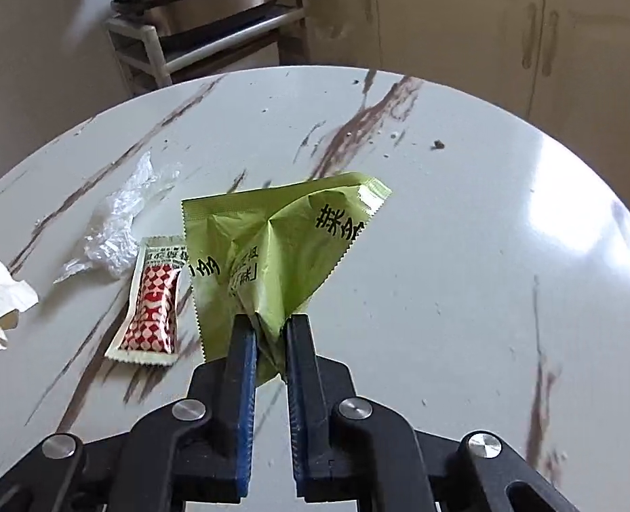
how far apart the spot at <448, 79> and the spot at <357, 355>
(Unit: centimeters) Around 78.5cm, point to point.
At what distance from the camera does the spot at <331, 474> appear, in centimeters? Maybe 6.8cm.
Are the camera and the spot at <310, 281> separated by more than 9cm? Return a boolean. true
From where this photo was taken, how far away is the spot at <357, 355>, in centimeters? The camera is 16.7cm from the spot at <357, 355>.
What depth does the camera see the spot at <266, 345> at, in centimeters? Approximately 11.4cm.
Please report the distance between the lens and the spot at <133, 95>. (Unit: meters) 0.889m from the camera.
